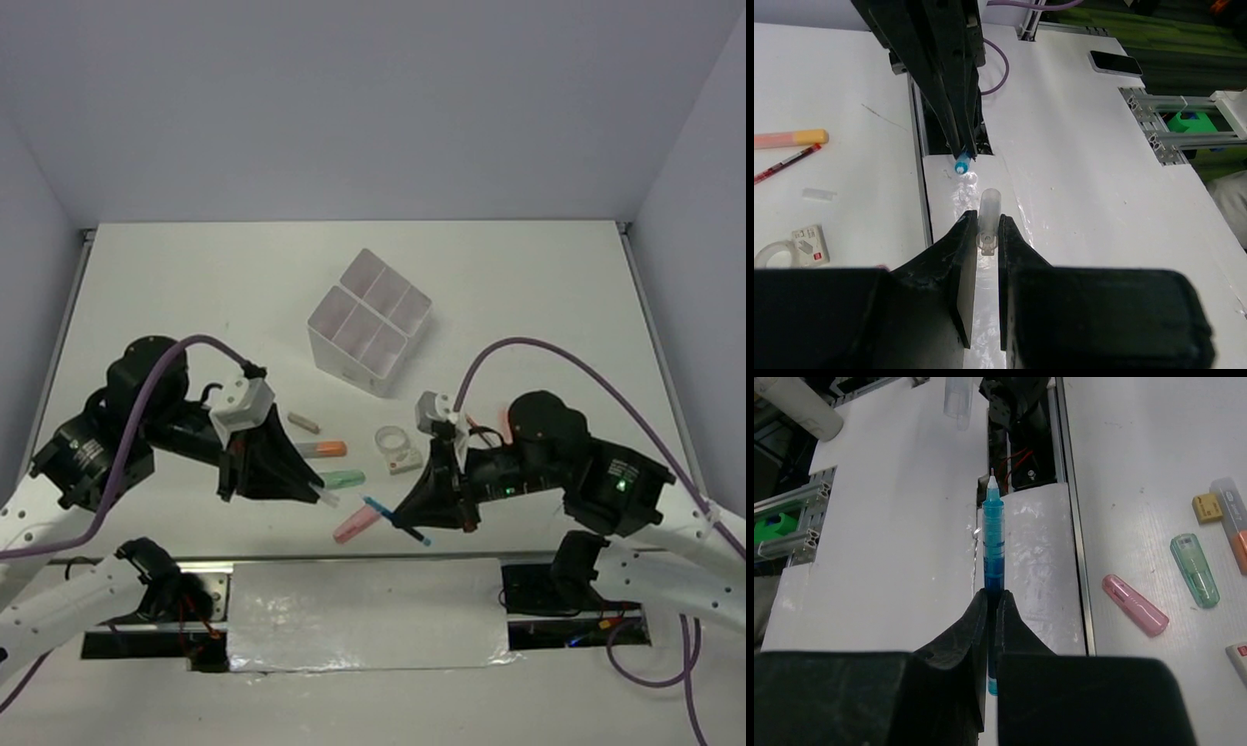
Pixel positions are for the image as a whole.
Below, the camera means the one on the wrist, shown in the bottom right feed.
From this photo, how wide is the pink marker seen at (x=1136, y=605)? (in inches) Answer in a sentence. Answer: Width-wise, the pink marker seen at (x=1136, y=605) comes in at 1.1 in.
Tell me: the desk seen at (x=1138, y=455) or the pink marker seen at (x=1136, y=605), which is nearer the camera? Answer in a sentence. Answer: Of the desk seen at (x=1138, y=455) and the pink marker seen at (x=1136, y=605), nearest the camera position is the pink marker.
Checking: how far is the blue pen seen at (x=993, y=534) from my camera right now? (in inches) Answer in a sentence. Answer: The blue pen seen at (x=993, y=534) has a depth from the camera of 5.2 in.
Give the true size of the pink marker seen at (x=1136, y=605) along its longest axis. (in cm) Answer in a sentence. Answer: The actual length of the pink marker seen at (x=1136, y=605) is close to 8.6 cm.
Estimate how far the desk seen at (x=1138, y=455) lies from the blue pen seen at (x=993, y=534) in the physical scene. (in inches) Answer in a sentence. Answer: The Euclidean distance from the blue pen seen at (x=993, y=534) to the desk seen at (x=1138, y=455) measures 14.6 in.
